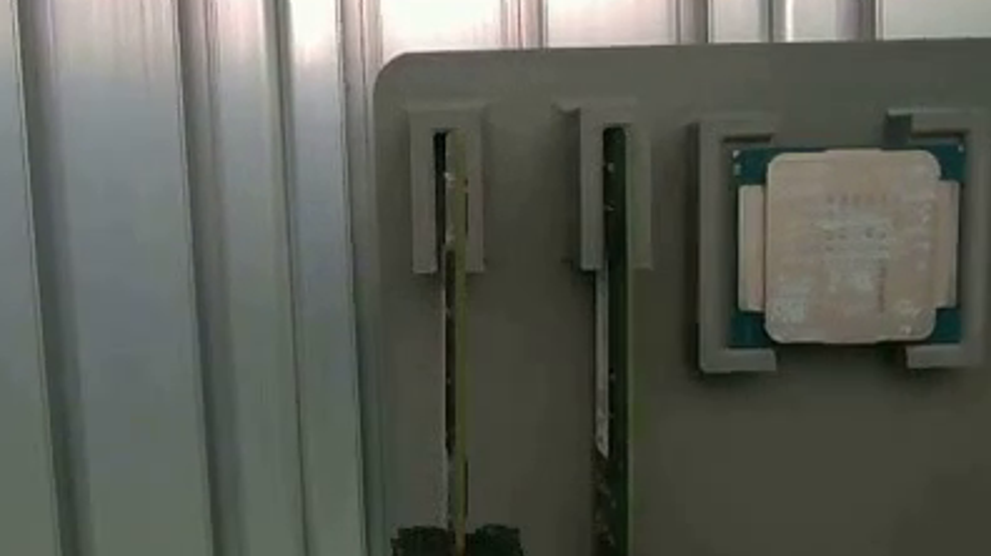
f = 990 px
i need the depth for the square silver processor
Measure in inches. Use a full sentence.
The estimated depth of the square silver processor from the camera is 8.6 inches.
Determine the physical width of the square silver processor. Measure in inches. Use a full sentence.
To grasp the square silver processor, the gripper must open about 1.7 inches.
